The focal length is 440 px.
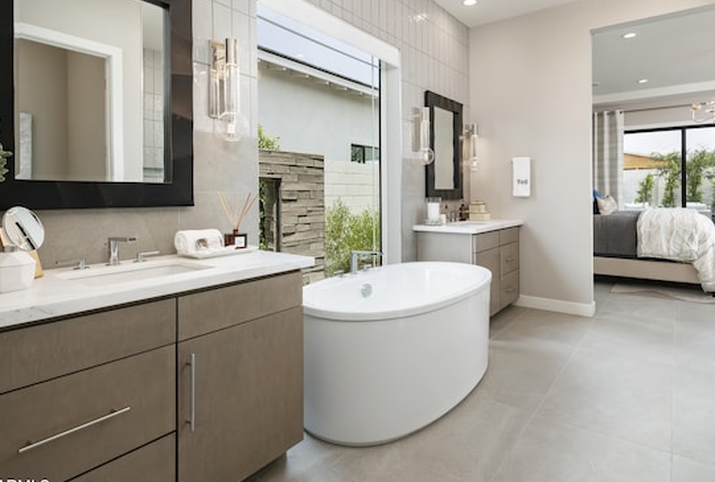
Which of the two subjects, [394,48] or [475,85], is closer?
[394,48]

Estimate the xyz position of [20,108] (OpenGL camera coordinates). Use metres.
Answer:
(-1.17, 0.46, -1.55)

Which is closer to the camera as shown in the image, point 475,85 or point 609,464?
point 609,464

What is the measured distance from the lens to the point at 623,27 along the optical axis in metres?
3.75

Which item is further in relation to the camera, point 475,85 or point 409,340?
point 475,85

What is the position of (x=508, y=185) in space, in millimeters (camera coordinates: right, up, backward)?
(1536, 567, -4345)

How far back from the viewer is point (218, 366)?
1.50 meters

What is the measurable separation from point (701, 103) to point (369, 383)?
26.6ft

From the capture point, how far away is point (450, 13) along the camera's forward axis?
13.6ft

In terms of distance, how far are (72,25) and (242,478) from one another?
5.91 ft

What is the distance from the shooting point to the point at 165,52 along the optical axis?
1.93 meters

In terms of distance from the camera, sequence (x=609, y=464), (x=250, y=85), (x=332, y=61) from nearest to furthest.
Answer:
1. (x=609, y=464)
2. (x=250, y=85)
3. (x=332, y=61)

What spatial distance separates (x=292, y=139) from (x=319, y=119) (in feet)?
1.00

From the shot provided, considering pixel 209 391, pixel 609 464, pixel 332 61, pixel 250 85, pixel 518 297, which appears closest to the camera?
pixel 209 391

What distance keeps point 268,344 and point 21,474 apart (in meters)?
0.76

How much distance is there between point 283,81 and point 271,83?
0.36 ft

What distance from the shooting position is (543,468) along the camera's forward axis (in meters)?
1.79

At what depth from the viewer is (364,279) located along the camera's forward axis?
2.83 meters

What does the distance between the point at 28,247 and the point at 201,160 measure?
2.90 ft

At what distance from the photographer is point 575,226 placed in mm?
3972

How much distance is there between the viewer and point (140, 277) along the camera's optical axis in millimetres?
1688

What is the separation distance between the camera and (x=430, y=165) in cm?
384

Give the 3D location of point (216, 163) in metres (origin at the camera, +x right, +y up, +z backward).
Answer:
(-0.69, 0.38, -2.14)
